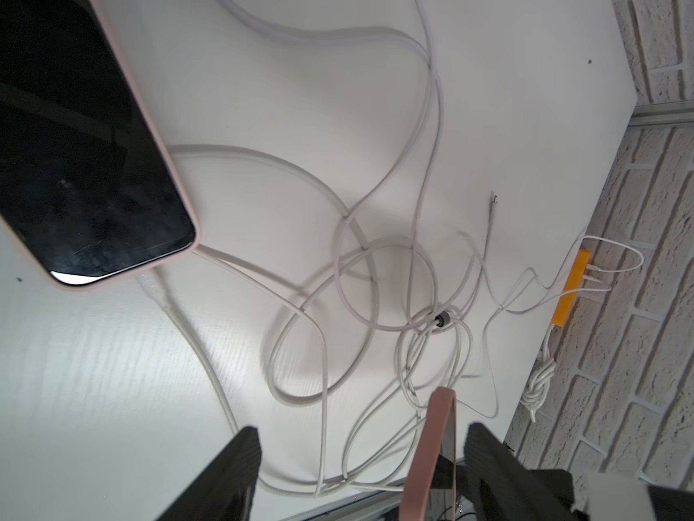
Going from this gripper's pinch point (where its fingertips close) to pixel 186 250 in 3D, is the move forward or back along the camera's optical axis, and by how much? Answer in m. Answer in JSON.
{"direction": "forward", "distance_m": 0.091}

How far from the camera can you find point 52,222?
0.155 metres

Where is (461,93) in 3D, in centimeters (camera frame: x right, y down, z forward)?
(11.6, -15.6, 28.9)

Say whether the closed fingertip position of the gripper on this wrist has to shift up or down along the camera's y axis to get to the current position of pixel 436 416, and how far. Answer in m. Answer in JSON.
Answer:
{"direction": "down", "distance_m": 0.029}

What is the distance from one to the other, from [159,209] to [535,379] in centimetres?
69.0

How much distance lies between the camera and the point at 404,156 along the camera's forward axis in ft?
0.879

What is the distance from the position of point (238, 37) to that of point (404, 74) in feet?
0.439

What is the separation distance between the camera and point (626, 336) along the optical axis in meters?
0.514

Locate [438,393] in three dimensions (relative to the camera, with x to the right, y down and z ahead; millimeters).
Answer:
(55, 75, 169)

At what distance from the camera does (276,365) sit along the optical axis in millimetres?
252

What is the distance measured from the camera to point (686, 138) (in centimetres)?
49.1

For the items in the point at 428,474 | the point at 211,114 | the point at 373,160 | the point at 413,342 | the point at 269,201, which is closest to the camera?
the point at 428,474

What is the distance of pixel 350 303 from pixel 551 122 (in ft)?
1.216

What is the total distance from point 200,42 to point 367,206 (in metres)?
0.152

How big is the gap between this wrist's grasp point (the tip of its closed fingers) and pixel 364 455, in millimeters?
302

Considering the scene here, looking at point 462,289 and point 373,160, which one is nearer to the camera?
point 373,160

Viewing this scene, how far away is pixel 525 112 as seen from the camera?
1.151 ft

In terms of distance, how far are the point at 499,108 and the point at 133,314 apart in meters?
0.387

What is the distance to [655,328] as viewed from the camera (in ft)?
1.587

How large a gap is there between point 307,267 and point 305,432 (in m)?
0.159

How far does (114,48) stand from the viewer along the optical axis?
6.04 inches

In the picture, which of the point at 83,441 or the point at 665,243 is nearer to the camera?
the point at 83,441

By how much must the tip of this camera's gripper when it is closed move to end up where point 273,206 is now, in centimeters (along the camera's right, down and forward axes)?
(-6.0, -8.9, 12.4)

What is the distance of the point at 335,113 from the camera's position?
22.6cm

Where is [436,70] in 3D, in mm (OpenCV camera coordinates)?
(82, -162, 265)

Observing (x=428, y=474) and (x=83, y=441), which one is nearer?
(x=428, y=474)

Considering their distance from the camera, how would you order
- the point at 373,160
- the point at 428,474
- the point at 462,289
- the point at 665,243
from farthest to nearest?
the point at 665,243 → the point at 462,289 → the point at 373,160 → the point at 428,474
